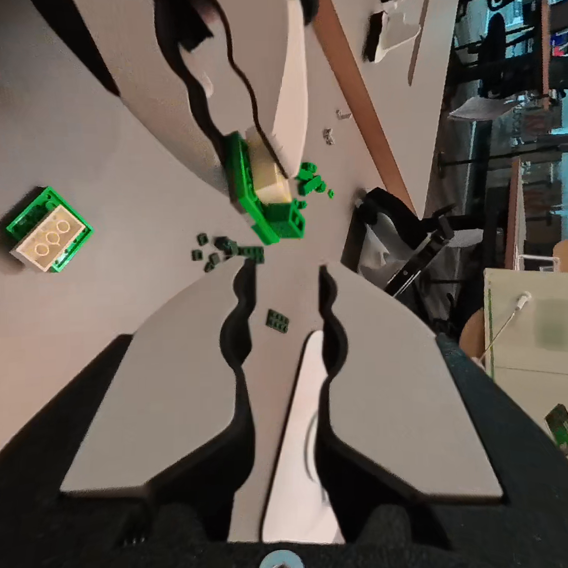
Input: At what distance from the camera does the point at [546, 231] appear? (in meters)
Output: 4.213 m
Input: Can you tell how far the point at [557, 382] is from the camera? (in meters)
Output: 0.344 m
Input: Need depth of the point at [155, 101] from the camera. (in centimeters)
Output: 14.5 cm
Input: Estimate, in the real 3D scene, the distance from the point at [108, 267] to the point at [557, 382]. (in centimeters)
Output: 36.6 cm
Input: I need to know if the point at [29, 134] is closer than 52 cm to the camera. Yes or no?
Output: yes
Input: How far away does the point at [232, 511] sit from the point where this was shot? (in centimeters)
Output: 33.2 cm
